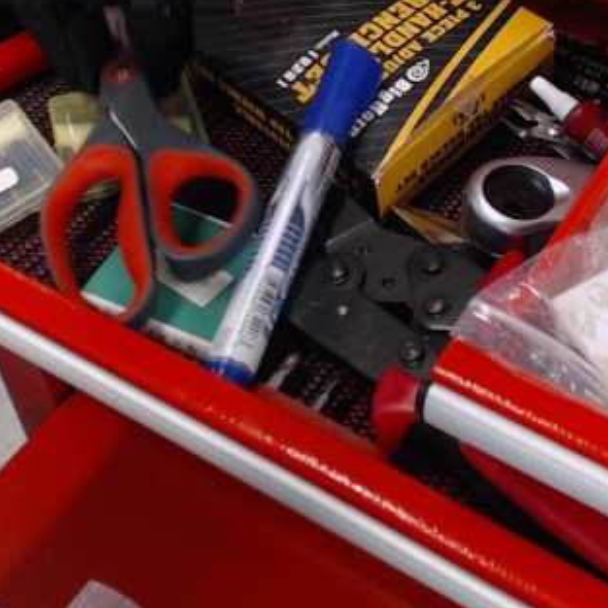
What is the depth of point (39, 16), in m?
0.417
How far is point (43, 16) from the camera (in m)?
0.416
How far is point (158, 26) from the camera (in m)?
0.410
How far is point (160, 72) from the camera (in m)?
0.430
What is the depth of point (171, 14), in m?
0.416
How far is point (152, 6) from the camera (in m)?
0.405
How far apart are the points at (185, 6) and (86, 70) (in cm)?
5.7
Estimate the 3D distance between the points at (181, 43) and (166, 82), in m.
0.022
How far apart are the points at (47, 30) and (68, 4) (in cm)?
1.2
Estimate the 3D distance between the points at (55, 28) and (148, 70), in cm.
3.5
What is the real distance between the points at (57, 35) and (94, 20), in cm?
2.8
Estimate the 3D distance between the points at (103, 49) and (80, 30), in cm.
2.1
